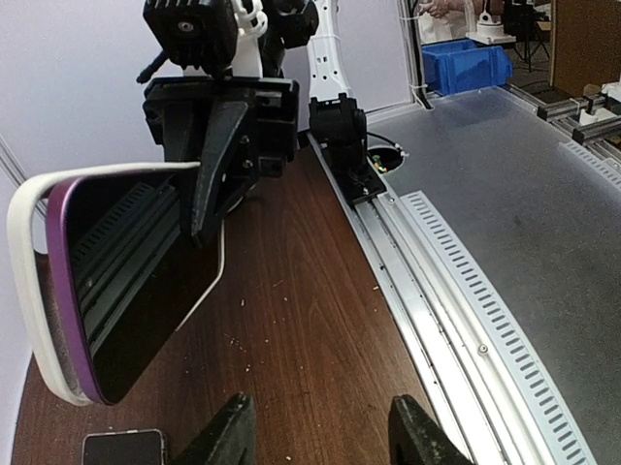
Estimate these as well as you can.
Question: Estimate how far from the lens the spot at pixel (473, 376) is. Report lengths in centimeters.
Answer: around 29.5 centimeters

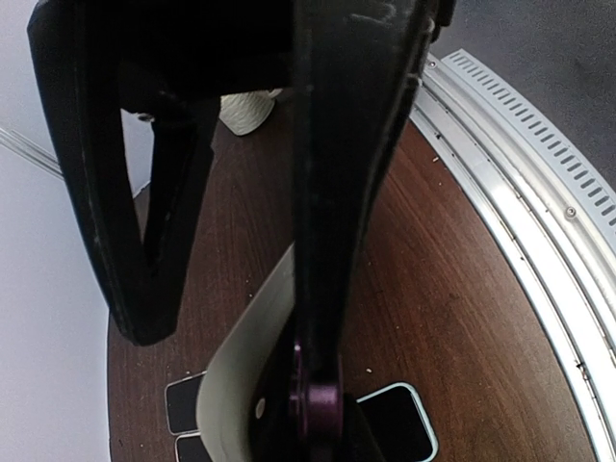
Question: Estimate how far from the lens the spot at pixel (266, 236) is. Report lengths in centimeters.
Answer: around 42.2 centimeters

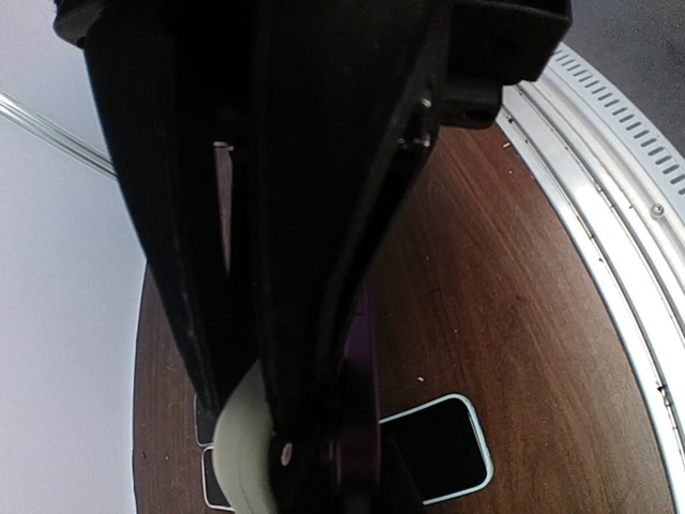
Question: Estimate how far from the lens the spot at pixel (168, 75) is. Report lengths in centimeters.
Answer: around 3.8 centimeters

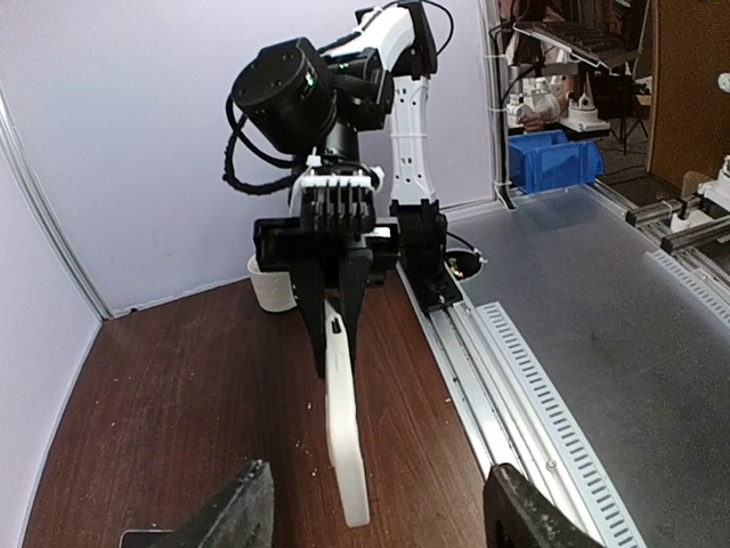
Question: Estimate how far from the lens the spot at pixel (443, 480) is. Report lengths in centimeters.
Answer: around 38.3 centimeters

